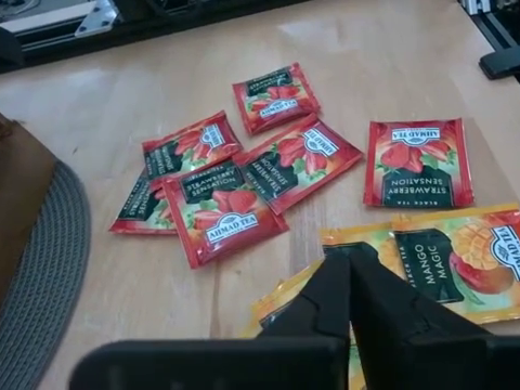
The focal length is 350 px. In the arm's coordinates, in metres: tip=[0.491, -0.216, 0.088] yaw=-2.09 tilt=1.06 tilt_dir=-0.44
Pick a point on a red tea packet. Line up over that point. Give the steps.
Red tea packet: pixel (418, 171)
Where the gripper would land: (357, 347)
Gap right in the picture ≈ 0.048 m
Gap up in the picture ≈ 0.103 m
Picture right, in the arm's axes = (cos(yaw), sin(yaw)) = (cos(-2.09), sin(-2.09)) = (-0.496, -0.868)
Picture up, in the arm's axes = (-sin(yaw), cos(yaw)) = (0.868, -0.496)
Move = gap right × picture right + gap up × picture up = 0.048 × (-0.496, -0.868) + 0.103 × (0.868, -0.496) = (0.066, -0.093) m
Goal = tip + move = (0.491, -0.216) + (0.066, -0.093) = (0.557, -0.309) m
Distance to move = √(0.066² + (-0.093)²) = 0.114 m
Lined up before the move (within 0.02 m)? 0.114 ≥ 0.02, so no
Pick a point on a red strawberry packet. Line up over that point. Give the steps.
Red strawberry packet: pixel (276, 99)
Where the gripper would land: (357, 347)
Gap right in the picture ≈ -0.051 m
Gap up in the picture ≈ 0.201 m
Picture right, in the arm's axes = (cos(yaw), sin(yaw)) = (cos(-2.09), sin(-2.09)) = (-0.496, -0.868)
Picture up, in the arm's axes = (-sin(yaw), cos(yaw)) = (0.868, -0.496)
Move = gap right × picture right + gap up × picture up = -0.051 × (-0.496, -0.868) + 0.201 × (0.868, -0.496) = (0.200, -0.055) m
Goal = tip + move = (0.491, -0.216) + (0.200, -0.055) = (0.691, -0.271) m
Distance to move = √(0.200² + (-0.055)²) = 0.207 m
Lined up before the move (within 0.02 m)? 0.207 ≥ 0.02, so no
